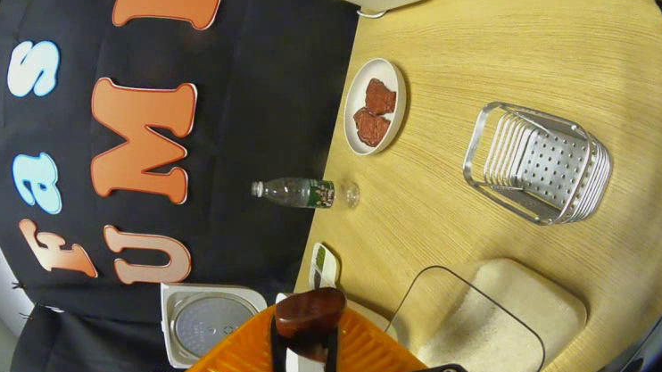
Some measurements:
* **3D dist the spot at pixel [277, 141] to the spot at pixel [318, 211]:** 27.0 centimetres
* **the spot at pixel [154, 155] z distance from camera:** 65.5 centimetres
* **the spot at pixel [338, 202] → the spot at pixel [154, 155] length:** 50.5 centimetres
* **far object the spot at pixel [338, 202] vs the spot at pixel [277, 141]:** The spot at pixel [277, 141]
